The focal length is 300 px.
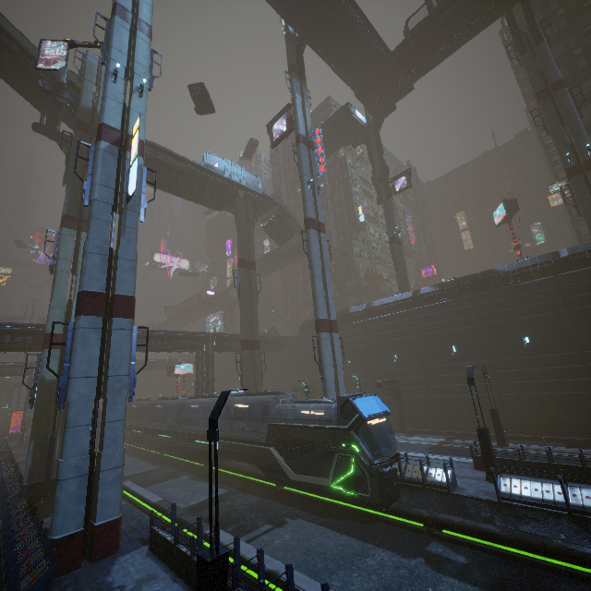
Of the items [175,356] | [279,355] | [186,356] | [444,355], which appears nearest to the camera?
[444,355]

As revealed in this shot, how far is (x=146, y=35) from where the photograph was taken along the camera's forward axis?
60.5 feet

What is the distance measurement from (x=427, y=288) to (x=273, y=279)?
45720 millimetres

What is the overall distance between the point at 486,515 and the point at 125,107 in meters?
27.1

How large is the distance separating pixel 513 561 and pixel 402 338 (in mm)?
22183

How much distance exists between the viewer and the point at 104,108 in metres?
15.4

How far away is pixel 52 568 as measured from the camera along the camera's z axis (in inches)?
360

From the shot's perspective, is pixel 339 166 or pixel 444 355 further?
pixel 339 166

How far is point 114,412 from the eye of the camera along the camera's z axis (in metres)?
12.3

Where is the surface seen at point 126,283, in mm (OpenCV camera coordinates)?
(-7979, -544, 13914)

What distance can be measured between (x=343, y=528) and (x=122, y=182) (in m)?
20.3

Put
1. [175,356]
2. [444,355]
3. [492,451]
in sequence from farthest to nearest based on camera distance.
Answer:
[175,356] > [444,355] > [492,451]

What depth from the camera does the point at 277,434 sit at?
18281mm

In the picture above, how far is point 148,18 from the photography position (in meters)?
18.9

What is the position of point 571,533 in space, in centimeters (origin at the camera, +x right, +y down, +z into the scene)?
(1008, 869, 1080)

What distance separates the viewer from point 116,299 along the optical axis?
13438 mm

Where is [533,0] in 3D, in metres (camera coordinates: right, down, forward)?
(28.79, -35.73, 35.78)

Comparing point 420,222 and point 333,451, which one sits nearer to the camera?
point 333,451

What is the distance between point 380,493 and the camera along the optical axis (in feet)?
45.1

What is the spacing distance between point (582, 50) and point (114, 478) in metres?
54.7

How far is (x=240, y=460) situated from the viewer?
20766mm

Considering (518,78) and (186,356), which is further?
(186,356)

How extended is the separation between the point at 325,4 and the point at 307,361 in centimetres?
4010
